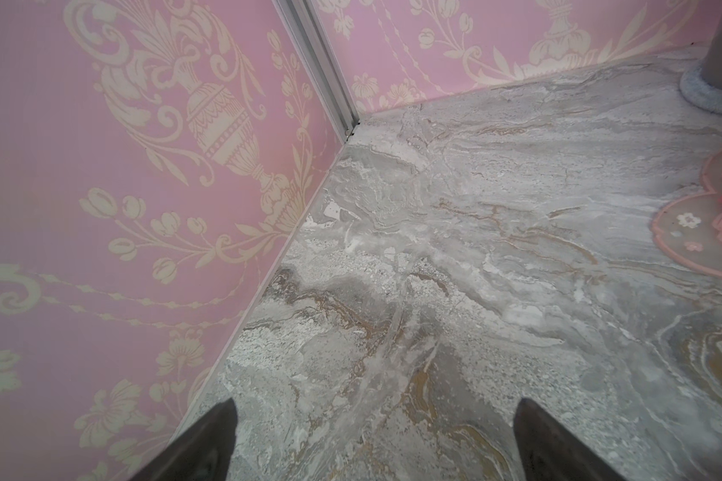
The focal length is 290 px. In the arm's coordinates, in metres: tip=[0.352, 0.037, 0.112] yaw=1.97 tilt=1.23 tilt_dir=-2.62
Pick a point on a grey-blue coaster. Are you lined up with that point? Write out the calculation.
Grey-blue coaster: pixel (714, 100)
Going straight down, the gripper lands at: (432, 466)
Error right in the image ~ 0.268 m
Error up in the image ~ 0.213 m
Image right, in the arm's axes = (cos(yaw), sin(yaw)) = (cos(1.97), sin(1.97)) = (-0.389, 0.921)
Image up, in the arm's axes = (-sin(yaw), cos(yaw)) = (-0.921, -0.389)
Move = error right * image right + error up * image up = 0.268 * (-0.389, 0.921) + 0.213 * (-0.921, -0.389) = (-0.300, 0.164) m
Goal = tip + move = (0.352, 0.037) + (-0.300, 0.164) = (0.052, 0.201) m
Length of the move = sqrt((-0.300)**2 + 0.164**2) = 0.342 m
Lined up (within 0.02 m)? 0.342 >= 0.02, so no
